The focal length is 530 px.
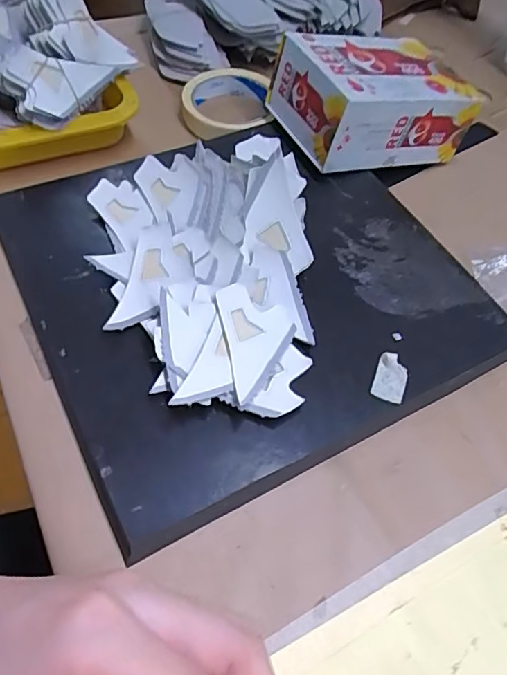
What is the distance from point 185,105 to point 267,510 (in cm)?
37.6

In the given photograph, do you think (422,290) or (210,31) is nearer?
(422,290)

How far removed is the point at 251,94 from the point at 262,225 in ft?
0.755

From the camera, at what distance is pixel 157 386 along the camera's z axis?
0.328m

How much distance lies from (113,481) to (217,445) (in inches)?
2.46

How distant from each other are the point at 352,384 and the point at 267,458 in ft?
0.253

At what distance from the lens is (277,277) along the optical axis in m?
0.377

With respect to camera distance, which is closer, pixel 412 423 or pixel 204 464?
pixel 204 464

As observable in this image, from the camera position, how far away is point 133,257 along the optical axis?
1.236ft

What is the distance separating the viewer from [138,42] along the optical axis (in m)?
0.615

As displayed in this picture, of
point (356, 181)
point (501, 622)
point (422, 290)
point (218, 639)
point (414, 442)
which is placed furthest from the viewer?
point (356, 181)

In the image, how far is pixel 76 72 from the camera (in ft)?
1.408

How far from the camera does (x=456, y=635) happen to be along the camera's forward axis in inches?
11.42

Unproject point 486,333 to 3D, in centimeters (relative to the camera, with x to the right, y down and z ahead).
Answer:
(16.7, -0.3, 38.2)

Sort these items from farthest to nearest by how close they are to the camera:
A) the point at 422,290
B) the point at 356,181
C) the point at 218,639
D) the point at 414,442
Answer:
the point at 356,181
the point at 422,290
the point at 414,442
the point at 218,639

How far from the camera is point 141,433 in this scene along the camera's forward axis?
12.46 inches

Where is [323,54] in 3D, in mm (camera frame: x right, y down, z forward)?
(58, -233, 437)

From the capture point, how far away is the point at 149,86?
1.766 ft

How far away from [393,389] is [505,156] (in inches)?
12.97

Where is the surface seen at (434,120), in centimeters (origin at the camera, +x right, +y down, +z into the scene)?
(15.7, -18.8, 46.0)

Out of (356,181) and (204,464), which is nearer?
(204,464)

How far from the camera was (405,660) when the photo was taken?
0.283 meters

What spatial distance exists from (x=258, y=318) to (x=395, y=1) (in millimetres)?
529
